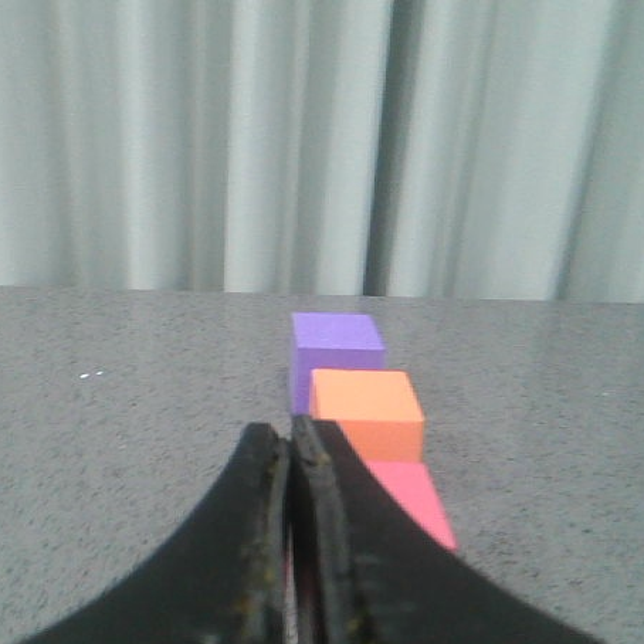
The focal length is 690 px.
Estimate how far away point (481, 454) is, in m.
0.477
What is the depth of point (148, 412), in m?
0.500
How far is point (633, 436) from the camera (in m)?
0.508
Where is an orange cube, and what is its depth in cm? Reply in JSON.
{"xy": [376, 410], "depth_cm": 40.2}
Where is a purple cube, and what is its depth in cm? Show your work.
Location: (329, 341)
Endpoints: (291, 363), (385, 363)
Size in pixels = 385 − 291 = 94 px
Real size ≈ 6.5 cm
Depth = focal length × real size ÷ size in pixels = 690 × 6.5 ÷ 94 = 47.7 cm
